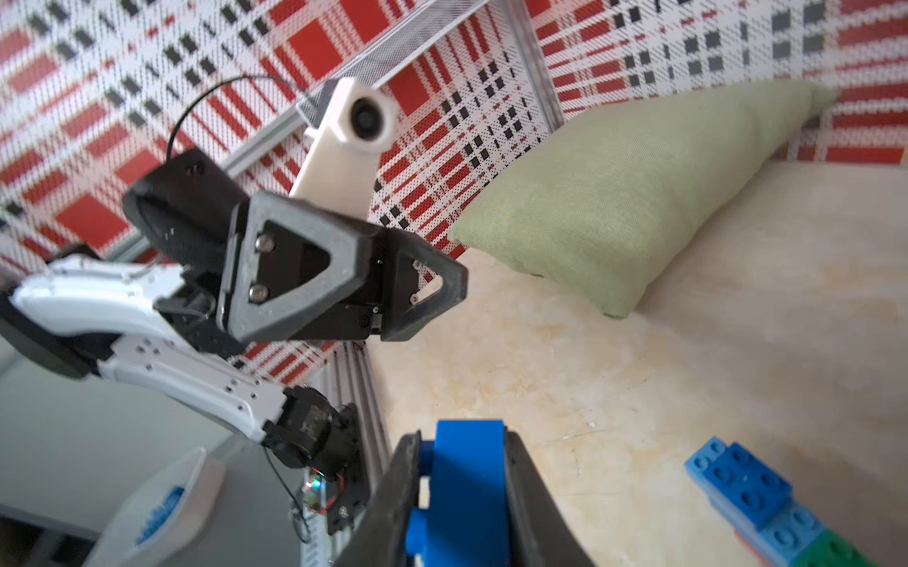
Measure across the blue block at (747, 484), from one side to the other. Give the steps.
Actual size ≈ 3.2 cm
Opposite edges: (728, 505), (766, 466)
Size in pixels = √((766 - 728)² + (505 - 466)²) = 54 px
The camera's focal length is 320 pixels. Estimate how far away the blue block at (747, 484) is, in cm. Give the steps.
Distance = focal length · actual size / size in pixels = 320 · 3.2 / 54 = 19.0 cm
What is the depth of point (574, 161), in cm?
47.5
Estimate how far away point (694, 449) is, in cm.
30.0
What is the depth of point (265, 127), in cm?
57.6
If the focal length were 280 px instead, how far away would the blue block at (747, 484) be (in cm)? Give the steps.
Distance = focal length · actual size / size in pixels = 280 · 3.2 / 54 = 16.6 cm
